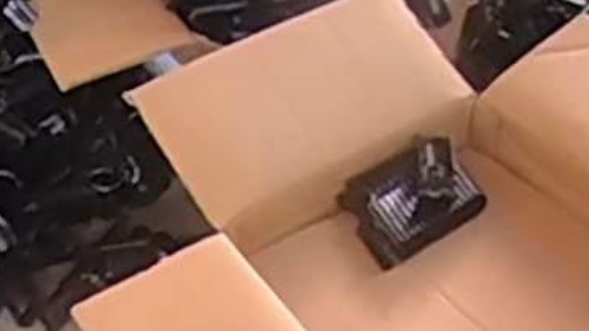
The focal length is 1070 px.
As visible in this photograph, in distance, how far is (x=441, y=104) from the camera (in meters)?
0.983

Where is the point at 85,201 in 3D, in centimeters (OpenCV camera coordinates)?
(-19.6, 3.4, 100.0)

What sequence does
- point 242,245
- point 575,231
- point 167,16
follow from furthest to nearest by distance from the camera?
point 167,16
point 575,231
point 242,245

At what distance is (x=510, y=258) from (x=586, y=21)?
252 mm

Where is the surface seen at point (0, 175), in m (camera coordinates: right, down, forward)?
(-0.261, 0.009, 0.944)

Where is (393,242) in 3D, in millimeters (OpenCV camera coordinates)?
(83, 64, 899)

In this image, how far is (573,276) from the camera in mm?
937

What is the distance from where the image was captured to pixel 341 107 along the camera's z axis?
95.1cm

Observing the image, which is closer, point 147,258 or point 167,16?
point 147,258

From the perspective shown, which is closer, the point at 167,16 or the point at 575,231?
the point at 575,231

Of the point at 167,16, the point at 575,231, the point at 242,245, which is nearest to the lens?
the point at 242,245

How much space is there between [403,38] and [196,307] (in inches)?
14.23

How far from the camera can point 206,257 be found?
2.667ft

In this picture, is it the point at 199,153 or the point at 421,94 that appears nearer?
the point at 199,153

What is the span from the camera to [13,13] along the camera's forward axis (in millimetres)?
1050

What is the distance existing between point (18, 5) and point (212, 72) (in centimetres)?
26.1

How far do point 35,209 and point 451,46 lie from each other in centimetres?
53.9

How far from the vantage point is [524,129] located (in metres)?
0.976

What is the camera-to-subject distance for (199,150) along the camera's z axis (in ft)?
2.864

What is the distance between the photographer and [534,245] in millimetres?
963

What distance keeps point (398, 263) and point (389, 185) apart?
0.074 meters

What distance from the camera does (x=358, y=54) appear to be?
97.7 cm

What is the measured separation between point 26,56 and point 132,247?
0.237 metres
